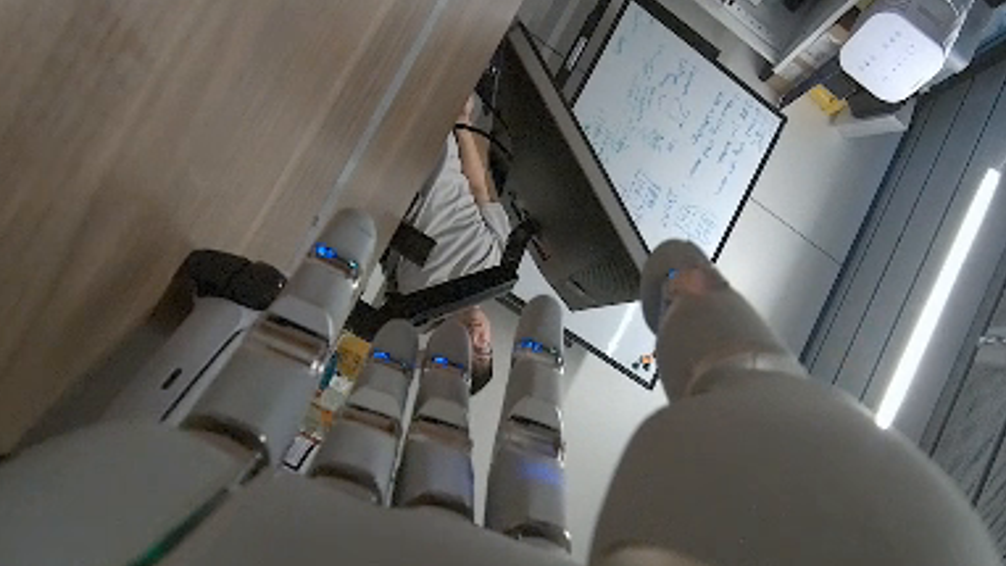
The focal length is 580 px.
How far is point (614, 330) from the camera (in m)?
2.214
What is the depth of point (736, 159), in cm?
228.3
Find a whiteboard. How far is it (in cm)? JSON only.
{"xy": [683, 132], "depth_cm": 224.8}
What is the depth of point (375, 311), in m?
0.861
